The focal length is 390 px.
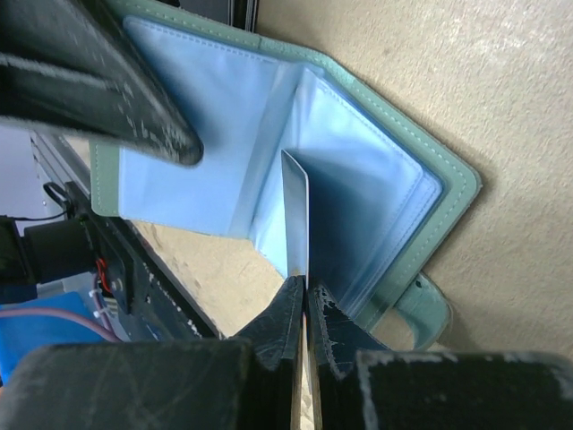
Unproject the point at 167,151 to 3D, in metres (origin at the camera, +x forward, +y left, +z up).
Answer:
(0.152, 0.045, 0.024)

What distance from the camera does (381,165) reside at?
132 millimetres

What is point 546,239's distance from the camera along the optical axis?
0.101 metres

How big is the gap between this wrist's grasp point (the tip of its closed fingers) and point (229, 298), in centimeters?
11.9

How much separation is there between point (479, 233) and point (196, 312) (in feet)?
0.827

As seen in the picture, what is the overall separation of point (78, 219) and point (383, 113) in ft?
1.347

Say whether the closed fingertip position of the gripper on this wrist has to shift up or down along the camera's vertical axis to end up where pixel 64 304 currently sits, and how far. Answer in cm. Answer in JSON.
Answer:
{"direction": "down", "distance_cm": 10.4}

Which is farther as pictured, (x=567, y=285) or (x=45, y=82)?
(x=45, y=82)

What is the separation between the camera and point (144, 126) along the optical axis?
14.7 centimetres

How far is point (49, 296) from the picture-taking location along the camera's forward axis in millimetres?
619

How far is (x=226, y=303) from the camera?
0.259 m

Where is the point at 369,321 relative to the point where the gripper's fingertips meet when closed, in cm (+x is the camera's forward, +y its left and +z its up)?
(0.3, -2.4, -1.3)

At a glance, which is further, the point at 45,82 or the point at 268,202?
the point at 268,202

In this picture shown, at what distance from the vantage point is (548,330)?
105mm

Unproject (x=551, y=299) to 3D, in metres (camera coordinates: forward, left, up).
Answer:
(0.103, -0.074, -0.024)

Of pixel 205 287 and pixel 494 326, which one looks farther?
pixel 205 287

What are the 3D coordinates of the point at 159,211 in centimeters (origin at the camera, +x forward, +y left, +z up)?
(18.4, 5.8, 0.1)

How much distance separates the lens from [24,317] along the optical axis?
54.7 cm

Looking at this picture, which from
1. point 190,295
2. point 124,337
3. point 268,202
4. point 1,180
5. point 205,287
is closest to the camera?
point 268,202

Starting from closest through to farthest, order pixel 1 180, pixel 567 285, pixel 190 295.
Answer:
pixel 567 285
pixel 190 295
pixel 1 180

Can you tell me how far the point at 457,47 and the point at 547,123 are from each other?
0.034 metres

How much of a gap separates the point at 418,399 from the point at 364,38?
12.9 cm

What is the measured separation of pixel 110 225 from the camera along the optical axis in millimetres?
413

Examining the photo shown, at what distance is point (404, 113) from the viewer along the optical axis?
0.417 ft

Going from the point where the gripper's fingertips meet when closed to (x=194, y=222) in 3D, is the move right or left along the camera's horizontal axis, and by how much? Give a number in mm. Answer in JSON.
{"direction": "left", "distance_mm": 52}

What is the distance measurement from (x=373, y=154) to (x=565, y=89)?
2.31 inches

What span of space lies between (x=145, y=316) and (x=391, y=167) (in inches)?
13.12
